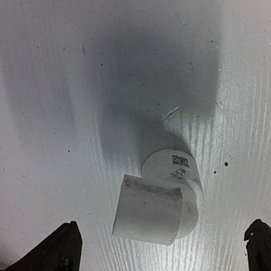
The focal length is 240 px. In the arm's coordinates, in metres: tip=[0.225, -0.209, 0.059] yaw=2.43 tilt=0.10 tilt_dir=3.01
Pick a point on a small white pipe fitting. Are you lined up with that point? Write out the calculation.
Small white pipe fitting: at (160, 202)
Where the gripper would land: (166, 222)
Error right in the picture ≈ -0.002 m
Error up in the picture ≈ 0.007 m
Picture right, in the arm's axes = (cos(yaw), sin(yaw)) = (cos(2.43), sin(2.43)) = (-0.757, 0.653)
Picture up, in the arm's axes = (-sin(yaw), cos(yaw)) = (-0.653, -0.757)
Move = error right × picture right + error up × picture up = -0.002 × (-0.757, 0.653) + 0.007 × (-0.653, -0.757) = (-0.003, -0.007) m
Target = tip + move = (0.225, -0.209) + (-0.003, -0.007) = (0.222, -0.216) m
Length of the move = √((-0.003)² + (-0.007)²) = 0.008 m
Lined up (within 0.02 m)? 0.008 < 0.02, so yes
